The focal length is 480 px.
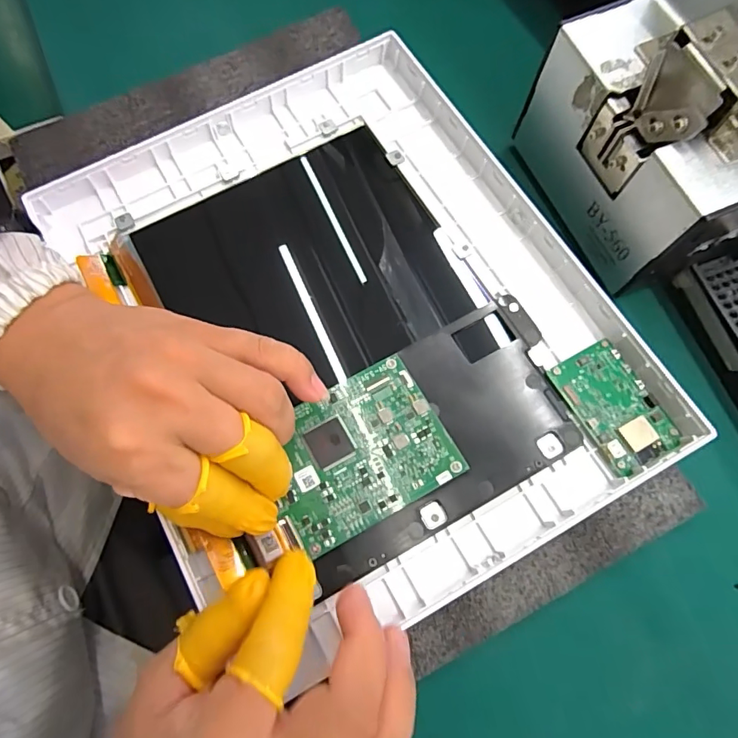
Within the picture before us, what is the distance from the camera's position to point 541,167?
307 mm

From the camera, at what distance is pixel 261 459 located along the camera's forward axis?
0.181 m

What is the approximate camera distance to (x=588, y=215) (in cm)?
28.4

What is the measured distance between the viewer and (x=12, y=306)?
187 mm

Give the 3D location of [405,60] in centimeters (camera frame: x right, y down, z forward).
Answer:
(2.2, -19.9, 32.0)

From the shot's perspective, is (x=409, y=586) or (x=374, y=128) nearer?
(x=409, y=586)

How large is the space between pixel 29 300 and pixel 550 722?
31.0 cm

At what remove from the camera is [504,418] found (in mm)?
248

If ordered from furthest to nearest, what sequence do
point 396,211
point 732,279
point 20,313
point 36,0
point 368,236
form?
point 368,236
point 396,211
point 36,0
point 732,279
point 20,313

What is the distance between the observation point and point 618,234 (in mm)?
268

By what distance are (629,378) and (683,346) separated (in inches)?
2.08

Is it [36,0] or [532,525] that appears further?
[36,0]

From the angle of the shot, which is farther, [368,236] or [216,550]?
[368,236]

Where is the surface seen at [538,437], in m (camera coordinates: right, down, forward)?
(0.084, 0.036, 0.246)

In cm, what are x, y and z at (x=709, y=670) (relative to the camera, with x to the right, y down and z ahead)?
(16.4, 14.8, 23.9)

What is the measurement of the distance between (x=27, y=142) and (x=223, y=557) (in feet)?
1.010

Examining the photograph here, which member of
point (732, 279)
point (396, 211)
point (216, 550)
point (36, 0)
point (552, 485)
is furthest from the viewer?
point (396, 211)

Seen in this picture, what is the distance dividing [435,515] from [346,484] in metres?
0.047

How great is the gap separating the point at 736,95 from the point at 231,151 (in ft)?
0.888

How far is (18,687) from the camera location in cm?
24.6

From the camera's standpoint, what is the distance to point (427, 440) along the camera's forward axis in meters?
0.238

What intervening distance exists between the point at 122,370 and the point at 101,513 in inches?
12.04

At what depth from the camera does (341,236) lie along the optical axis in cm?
129.5
